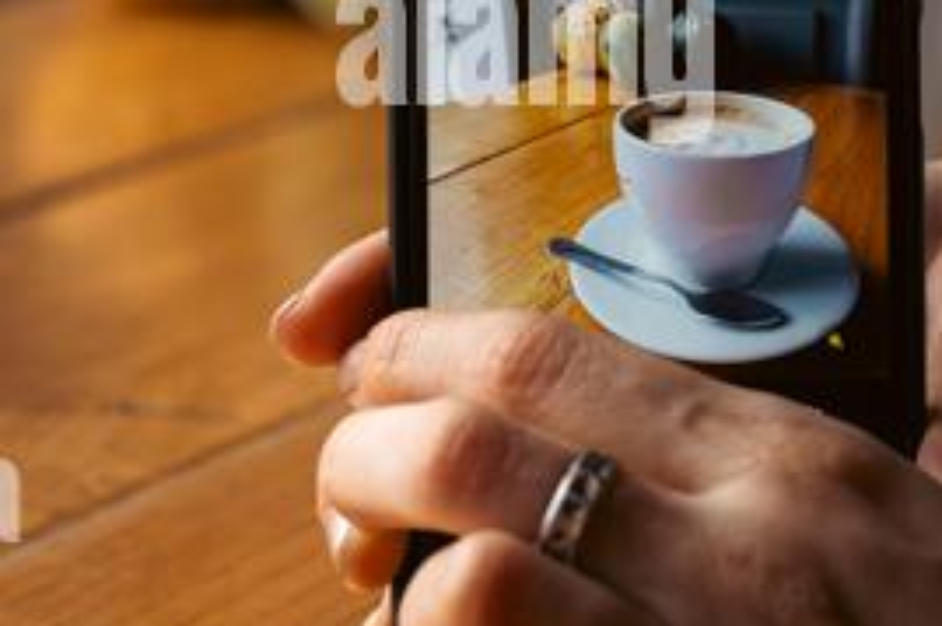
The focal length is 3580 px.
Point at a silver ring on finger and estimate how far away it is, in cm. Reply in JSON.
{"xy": [576, 505], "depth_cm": 47.1}
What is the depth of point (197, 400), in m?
0.67
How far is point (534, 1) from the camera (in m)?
0.52
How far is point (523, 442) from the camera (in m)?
0.48
